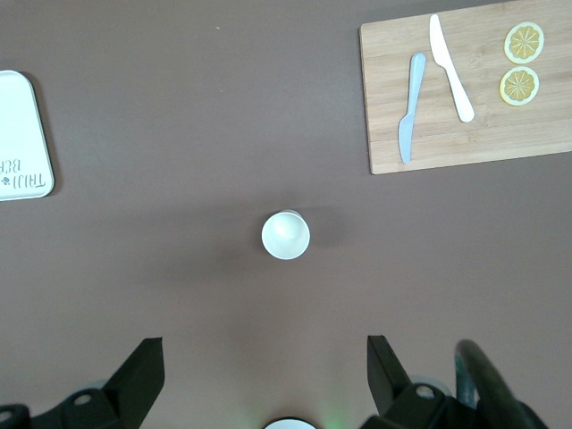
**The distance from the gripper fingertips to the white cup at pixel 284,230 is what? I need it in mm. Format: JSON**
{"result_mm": 416}

